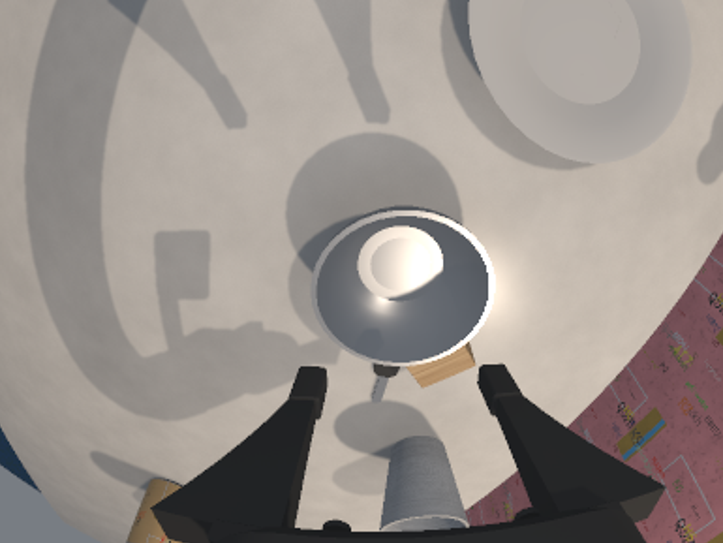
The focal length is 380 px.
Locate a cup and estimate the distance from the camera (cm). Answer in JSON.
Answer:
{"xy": [421, 489], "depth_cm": 26.1}

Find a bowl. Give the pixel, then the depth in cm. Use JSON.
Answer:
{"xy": [402, 286], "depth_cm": 23.5}

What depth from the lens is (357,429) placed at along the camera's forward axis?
0.314 meters

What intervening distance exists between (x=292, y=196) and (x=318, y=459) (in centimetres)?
26.5

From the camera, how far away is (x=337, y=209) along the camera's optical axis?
0.216m

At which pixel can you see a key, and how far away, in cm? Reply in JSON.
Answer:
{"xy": [382, 380], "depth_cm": 27.8}

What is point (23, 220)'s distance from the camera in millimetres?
227

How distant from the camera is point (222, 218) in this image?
221 millimetres

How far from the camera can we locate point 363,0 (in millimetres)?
158

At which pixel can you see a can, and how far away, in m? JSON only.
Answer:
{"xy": [151, 532], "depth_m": 0.329}

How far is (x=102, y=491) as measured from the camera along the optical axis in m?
0.475

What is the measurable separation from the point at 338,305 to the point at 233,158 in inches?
4.17

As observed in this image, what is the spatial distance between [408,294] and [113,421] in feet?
1.219

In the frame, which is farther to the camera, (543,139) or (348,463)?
(348,463)

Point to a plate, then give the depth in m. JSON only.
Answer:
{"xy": [581, 36], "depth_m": 0.153}

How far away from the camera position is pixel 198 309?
0.842 feet

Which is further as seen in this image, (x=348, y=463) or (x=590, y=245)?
(x=348, y=463)

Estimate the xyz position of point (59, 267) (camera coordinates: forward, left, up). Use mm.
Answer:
(247, 255, 1)

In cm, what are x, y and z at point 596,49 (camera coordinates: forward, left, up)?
(15.5, -12.9, 12.3)

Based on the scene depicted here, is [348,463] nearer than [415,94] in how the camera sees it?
No

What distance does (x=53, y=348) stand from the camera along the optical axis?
297 mm

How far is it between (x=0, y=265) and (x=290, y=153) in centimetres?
32.6
